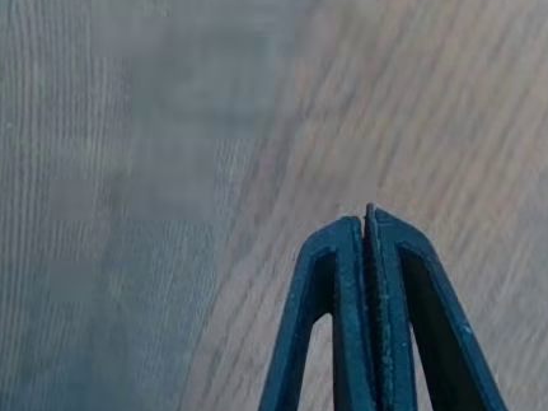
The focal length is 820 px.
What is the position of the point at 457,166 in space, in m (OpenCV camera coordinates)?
(0.085, -0.018, 0.383)

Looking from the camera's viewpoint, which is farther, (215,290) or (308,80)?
(215,290)

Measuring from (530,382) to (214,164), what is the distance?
0.199 meters

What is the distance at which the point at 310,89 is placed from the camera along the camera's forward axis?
381 millimetres

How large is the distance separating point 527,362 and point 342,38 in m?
0.191

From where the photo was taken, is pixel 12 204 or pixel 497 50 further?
pixel 12 204

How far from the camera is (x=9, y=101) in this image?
407 millimetres

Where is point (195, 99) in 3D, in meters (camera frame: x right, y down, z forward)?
(-0.037, -0.049, 0.392)

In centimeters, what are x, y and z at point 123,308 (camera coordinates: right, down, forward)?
(-8.1, 5.6, 44.3)

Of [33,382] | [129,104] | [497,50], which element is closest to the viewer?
[497,50]

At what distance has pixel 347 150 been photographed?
389 mm

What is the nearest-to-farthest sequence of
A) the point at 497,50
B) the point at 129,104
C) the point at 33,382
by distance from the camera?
the point at 497,50, the point at 129,104, the point at 33,382

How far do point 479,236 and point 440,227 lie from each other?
0.020 metres

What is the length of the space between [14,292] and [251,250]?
137 mm

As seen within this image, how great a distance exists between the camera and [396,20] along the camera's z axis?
14.29 inches

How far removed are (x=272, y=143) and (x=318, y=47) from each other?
0.050m

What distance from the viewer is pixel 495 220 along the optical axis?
390 millimetres

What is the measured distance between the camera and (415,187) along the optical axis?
1.280ft

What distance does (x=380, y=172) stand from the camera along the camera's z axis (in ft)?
1.281

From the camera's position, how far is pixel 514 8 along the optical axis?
353mm

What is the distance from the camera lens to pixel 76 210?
424mm

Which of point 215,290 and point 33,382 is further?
point 33,382

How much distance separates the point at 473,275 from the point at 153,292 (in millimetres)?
167
